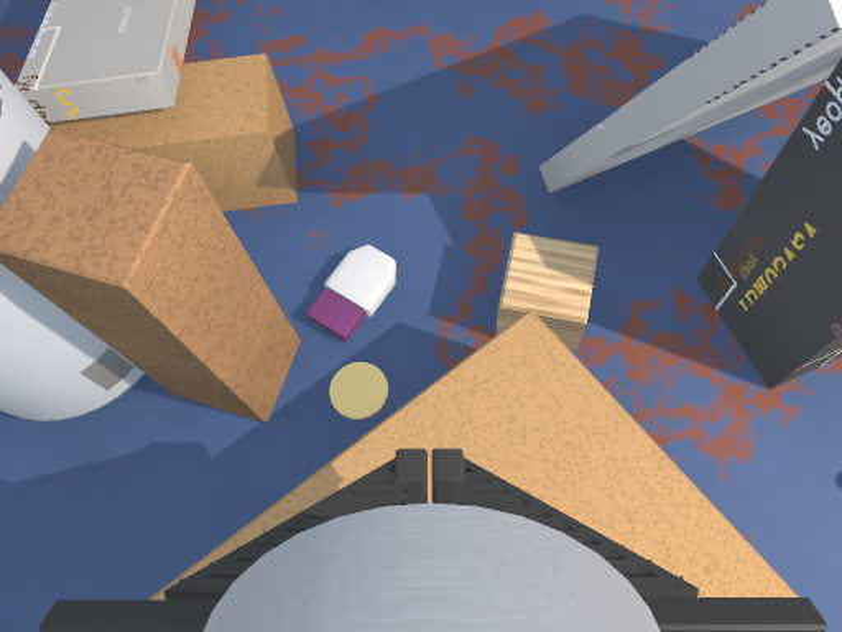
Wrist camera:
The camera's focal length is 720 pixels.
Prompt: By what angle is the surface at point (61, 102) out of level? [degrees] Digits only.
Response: 76

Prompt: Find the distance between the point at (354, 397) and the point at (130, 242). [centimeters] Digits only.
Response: 10.7

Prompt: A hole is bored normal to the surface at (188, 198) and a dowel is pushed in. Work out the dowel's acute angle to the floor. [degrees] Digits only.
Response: 0

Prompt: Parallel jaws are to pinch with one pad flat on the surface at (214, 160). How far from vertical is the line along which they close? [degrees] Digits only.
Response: 90

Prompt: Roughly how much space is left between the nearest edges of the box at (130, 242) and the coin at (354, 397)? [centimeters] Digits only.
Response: 1.5

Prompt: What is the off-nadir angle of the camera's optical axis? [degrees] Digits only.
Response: 23

